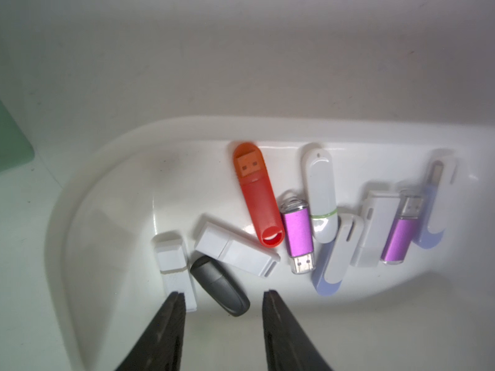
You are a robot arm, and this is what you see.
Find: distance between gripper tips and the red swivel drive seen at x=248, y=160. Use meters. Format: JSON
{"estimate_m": 0.066}
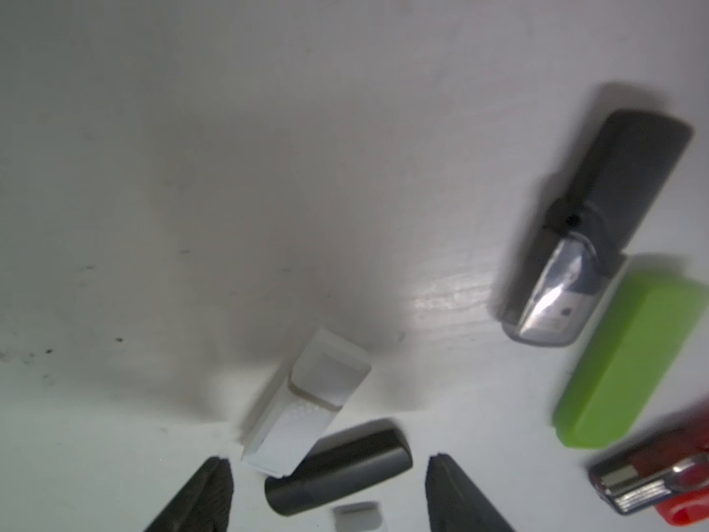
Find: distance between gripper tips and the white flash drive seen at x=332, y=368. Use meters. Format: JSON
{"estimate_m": 0.028}
